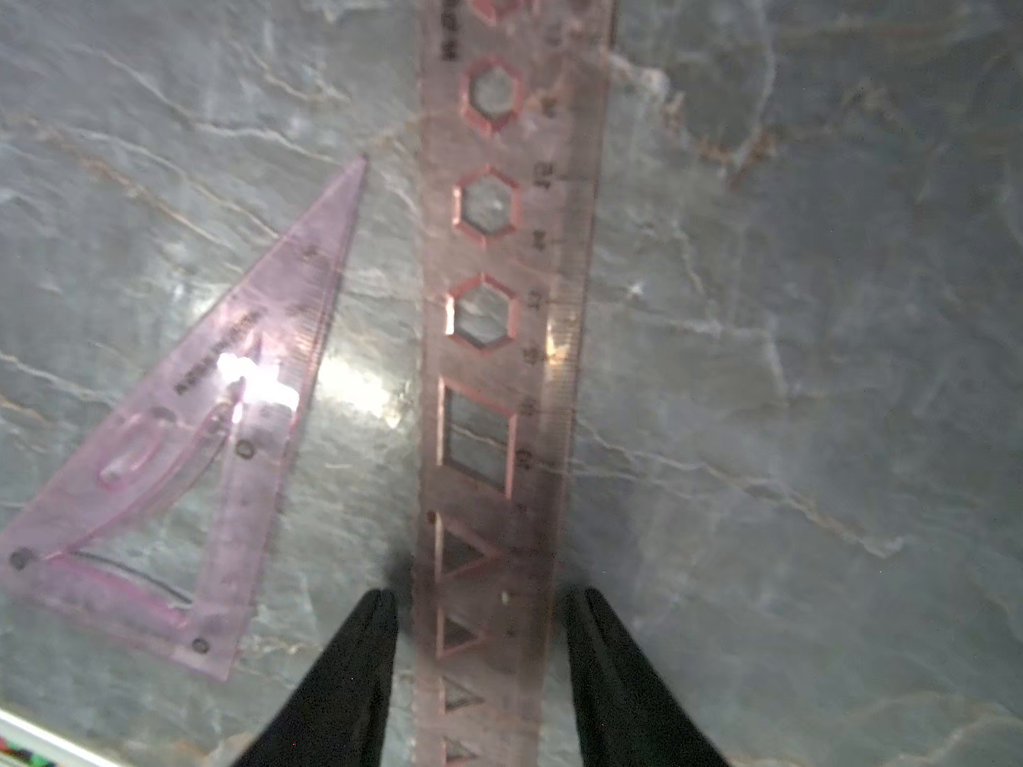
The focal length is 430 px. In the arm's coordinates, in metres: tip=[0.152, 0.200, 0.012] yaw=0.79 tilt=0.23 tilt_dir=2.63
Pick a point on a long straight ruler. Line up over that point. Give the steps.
Long straight ruler: at (511, 57)
Spot straight below the gripper: (481, 601)
Offset right in the picture: about 0.005 m
Offset up in the picture: about 0.103 m
Picture right, in the arm's axes = (cos(yaw), sin(yaw)) = (cos(0.79), sin(0.79)) = (0.704, 0.710)
Picture up, in the arm's axes = (-sin(yaw), cos(yaw)) = (-0.710, 0.704)
Move = offset right * picture right + offset up * picture up = 0.005 * (0.704, 0.710) + 0.103 * (-0.710, 0.704) = (-0.070, 0.076) m
New position = tip + move = (0.152, 0.200) + (-0.070, 0.076) = (0.082, 0.276) m
Distance to move = sqrt((-0.070)^2 + 0.076^2) = 0.103 m
Lined up to begin with (within 0.02 m)? 0.103 >= 0.02, so no
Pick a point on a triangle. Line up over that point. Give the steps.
Triangle: at (217, 406)
Spot straight below the gripper: (481, 601)
Offset right in the picture: about -0.056 m
Offset up in the picture: about 0.044 m
Picture right, in the arm's axes = (cos(yaw), sin(yaw)) = (cos(0.79), sin(0.79)) = (0.704, 0.710)
Picture up, in the arm's axes = (-sin(yaw), cos(yaw)) = (-0.710, 0.704)
Move = offset right * picture right + offset up * picture up = -0.056 * (0.704, 0.710) + 0.044 * (-0.710, 0.704) = (-0.071, -0.009) m
New position = tip + move = (0.152, 0.200) + (-0.071, -0.009) = (0.081, 0.191) m
Distance to move = sqrt((-0.071)^2 + (-0.009)^2) = 0.072 m
Lined up to begin with (within 0.02 m)? 0.072 >= 0.02, so no
